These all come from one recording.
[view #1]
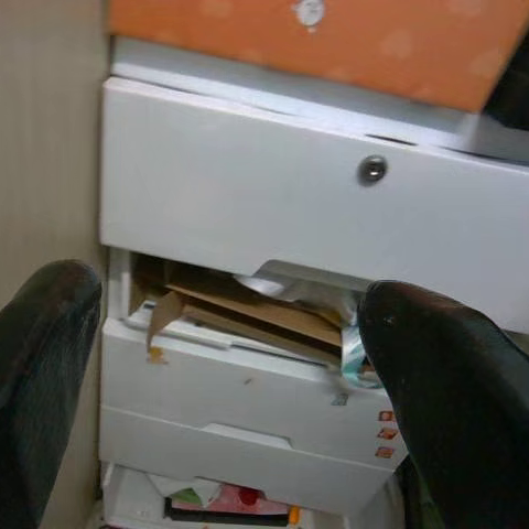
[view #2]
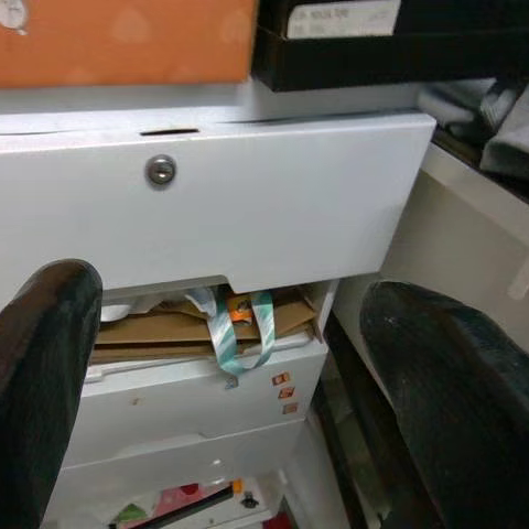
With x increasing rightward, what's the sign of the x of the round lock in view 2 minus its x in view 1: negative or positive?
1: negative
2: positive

1

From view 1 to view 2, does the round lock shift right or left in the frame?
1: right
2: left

2

